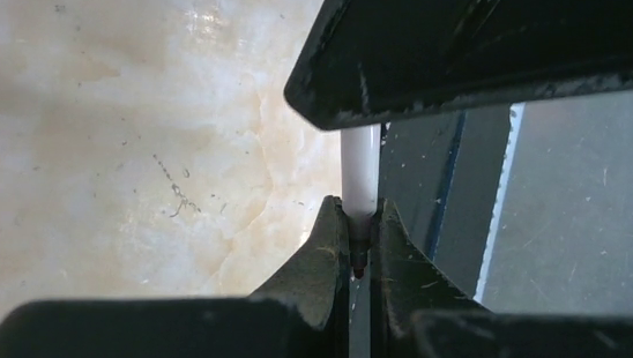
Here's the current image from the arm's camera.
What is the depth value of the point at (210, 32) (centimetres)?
21.7 centimetres
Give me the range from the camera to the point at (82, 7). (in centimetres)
18.7 centimetres
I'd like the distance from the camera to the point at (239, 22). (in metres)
0.224 metres
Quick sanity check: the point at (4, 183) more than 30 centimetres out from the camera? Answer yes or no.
No
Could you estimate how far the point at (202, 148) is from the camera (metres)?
0.222 metres
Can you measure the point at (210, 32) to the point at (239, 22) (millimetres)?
15 millimetres
